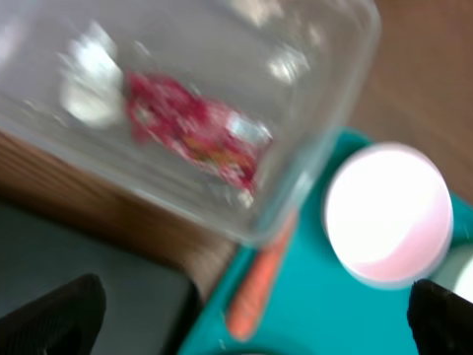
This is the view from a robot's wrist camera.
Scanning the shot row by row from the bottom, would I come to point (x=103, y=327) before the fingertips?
Yes.
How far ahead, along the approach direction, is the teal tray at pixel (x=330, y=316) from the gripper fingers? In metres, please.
0.156 m.
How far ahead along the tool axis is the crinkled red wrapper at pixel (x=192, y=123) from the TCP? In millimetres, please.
188 mm.
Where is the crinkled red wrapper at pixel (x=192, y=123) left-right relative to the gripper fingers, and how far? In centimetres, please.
5.4 cm to the left.
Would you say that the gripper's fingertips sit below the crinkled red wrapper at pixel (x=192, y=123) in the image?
Yes.
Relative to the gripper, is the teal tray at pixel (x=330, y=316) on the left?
No.
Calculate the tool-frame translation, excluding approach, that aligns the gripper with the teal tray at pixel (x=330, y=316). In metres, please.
0.073 m to the right, 0.192 m down.
